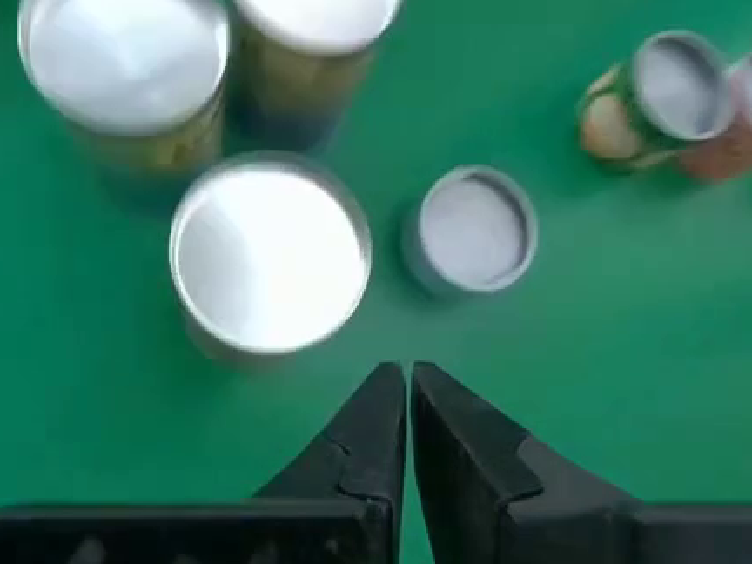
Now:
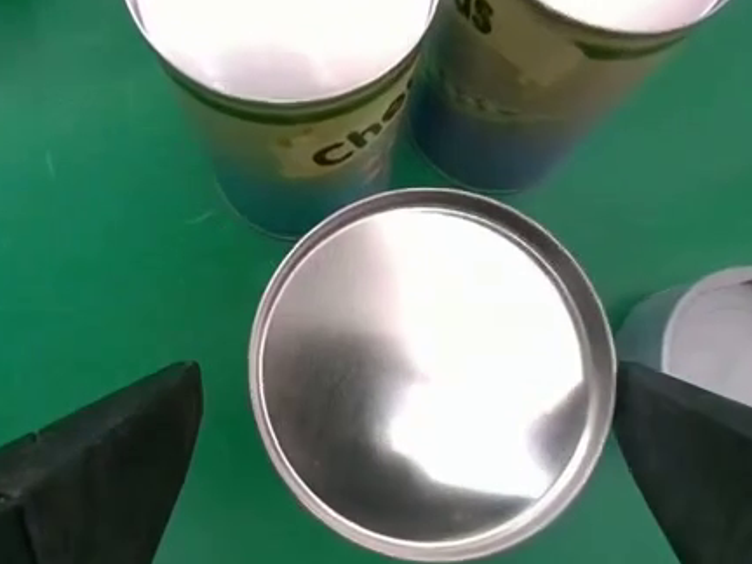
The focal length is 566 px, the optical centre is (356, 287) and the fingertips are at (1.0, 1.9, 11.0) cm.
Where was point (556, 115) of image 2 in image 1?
[321, 100]
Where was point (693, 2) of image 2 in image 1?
[373, 22]
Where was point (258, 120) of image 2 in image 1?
[134, 142]
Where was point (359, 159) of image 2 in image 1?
[201, 149]
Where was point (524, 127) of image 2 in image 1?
[305, 110]
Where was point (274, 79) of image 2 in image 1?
[139, 114]
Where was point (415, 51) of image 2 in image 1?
[219, 83]
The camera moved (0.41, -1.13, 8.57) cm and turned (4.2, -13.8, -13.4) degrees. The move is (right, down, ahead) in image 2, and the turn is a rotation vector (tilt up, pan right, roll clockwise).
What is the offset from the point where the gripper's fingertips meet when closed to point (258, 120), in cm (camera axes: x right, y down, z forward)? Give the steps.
In image 1: (134, 142)
Lens distortion: small
With the camera's turn undone = (134, 142) rotated by (-4.2, 13.8, 13.4) degrees = (313, 163)
Parallax in x = 313 - 258 = 55 px
Pixels from centre = 313 - 356 = -43 px
Depth = (focal length * move right - pixels from centre * move ahead) / parallax = (566 * 0.41 - (-43) * 8.57) / 55 = (232.06 - (-368.51)) / 55 = 600.57 / 55 = 10.9 cm
Right of the camera = (x - centre x) * depth / focal length = (258 - 356) * 10.9 / 566 = -1.9 cm
Down from the camera = (y - centre y) * depth / focal length = (120 - 287) * 10.9 / 566 = -3.2 cm
Offset = (right, down, depth) - fingertips = (-1.9, -3.2, 10.9) - (1.0, 1.9, 11.0) = (-2.9, -5.1, -0.1) cm
Would closing now pinch that exact spot? no
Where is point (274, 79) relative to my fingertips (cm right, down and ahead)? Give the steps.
In image 1: (139, 114)
Lens distortion: small
With the camera's turn undone = (139, 114) rotated by (-4.2, 13.8, 13.4) degrees = (324, 139)
Parallax in y = 139 - 79 = 60 px
Pixels from centre = 139 - 287 = -148 px
Depth = (focal length * move down - pixels from centre * move ahead) / parallax = (566 * (-1.13) - (-148) * 8.57) / 60 = (-639.58 - (-1268.36)) / 60 = 628.78 / 60 = 10.5 cm
Right of the camera = (x - centre x) * depth / focal length = (274 - 356) * 10.5 / 566 = -1.5 cm
Down from the camera = (y - centre y) * depth / focal length = (79 - 287) * 10.5 / 566 = -3.9 cm
Offset = (right, down, depth) - fingertips = (-1.5, -3.9, 10.5) - (1.0, 1.9, 11.0) = (-2.5, -5.8, -0.5) cm
Would closing now pinch that exact spot? no
